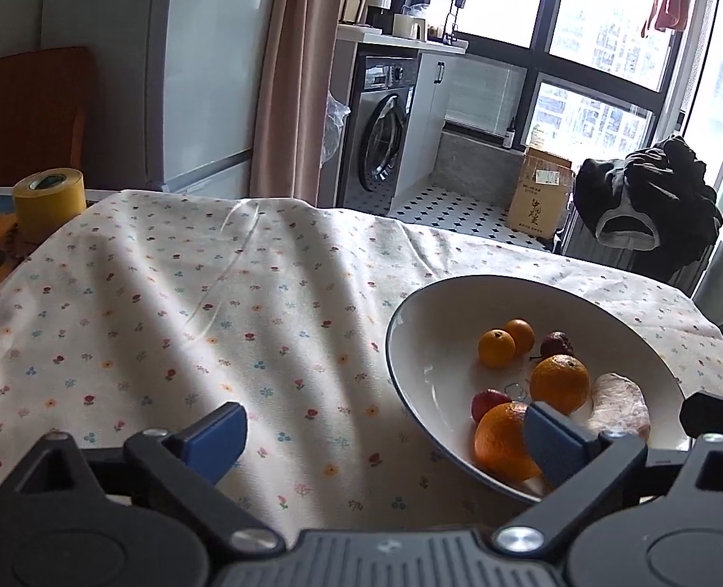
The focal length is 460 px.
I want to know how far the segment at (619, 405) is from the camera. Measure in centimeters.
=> 25.5 cm
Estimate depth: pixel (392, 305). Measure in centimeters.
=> 35.4 cm
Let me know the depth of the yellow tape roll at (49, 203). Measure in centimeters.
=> 34.9 cm
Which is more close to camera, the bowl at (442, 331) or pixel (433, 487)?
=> pixel (433, 487)
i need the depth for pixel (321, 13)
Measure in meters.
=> 1.044 m
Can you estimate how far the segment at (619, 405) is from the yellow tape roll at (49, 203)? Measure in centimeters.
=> 49.8 cm
